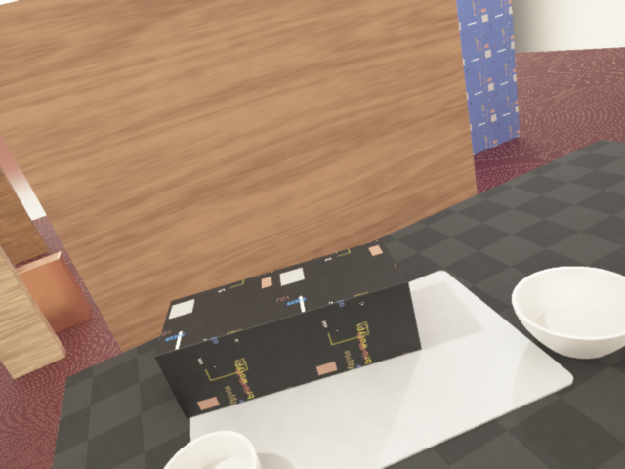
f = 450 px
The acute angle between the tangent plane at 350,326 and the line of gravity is 0°.
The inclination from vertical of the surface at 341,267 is 90°.
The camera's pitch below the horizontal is 25°.
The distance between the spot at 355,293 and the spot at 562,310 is 19.7 centimetres.
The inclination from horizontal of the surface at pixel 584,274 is 73°.
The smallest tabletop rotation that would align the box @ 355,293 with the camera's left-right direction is 7°.
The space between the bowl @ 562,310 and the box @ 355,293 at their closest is 8.5 centimetres.
